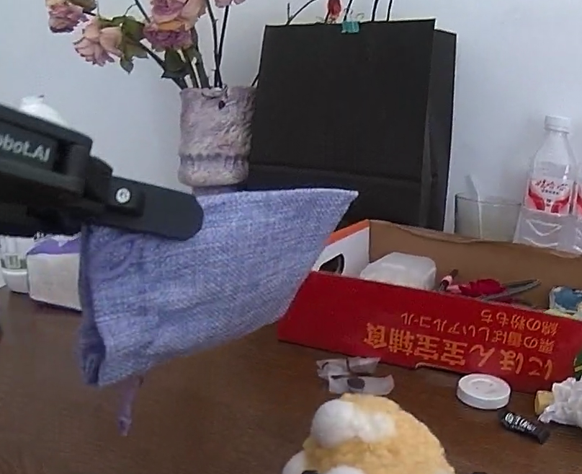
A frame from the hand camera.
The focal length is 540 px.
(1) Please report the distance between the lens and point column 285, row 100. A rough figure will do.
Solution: Around 71 cm.
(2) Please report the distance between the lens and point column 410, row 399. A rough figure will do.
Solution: Around 37 cm.
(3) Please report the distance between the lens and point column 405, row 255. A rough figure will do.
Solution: Around 61 cm.
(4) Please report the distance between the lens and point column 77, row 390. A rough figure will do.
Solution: Around 39 cm.
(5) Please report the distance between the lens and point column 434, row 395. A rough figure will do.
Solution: Around 38 cm.
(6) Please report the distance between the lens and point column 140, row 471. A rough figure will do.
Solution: Around 30 cm.
